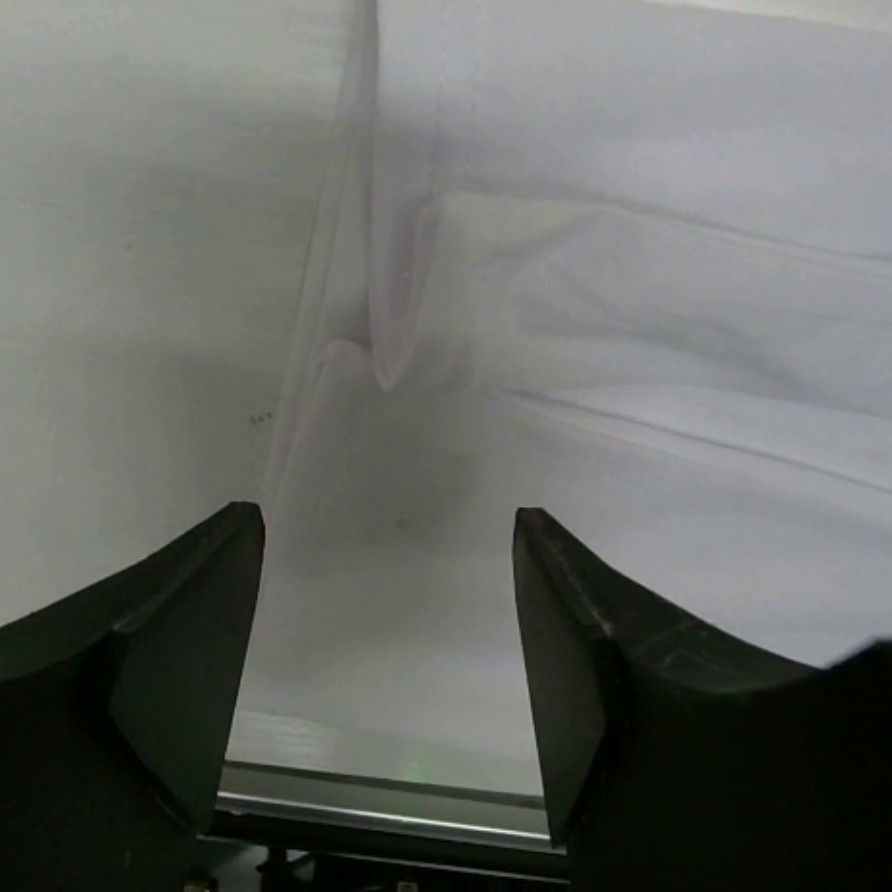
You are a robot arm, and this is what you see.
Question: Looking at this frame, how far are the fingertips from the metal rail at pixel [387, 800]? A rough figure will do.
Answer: 15 centimetres

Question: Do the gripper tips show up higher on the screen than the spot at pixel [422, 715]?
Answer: yes

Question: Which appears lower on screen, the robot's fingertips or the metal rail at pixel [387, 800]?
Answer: the metal rail at pixel [387, 800]

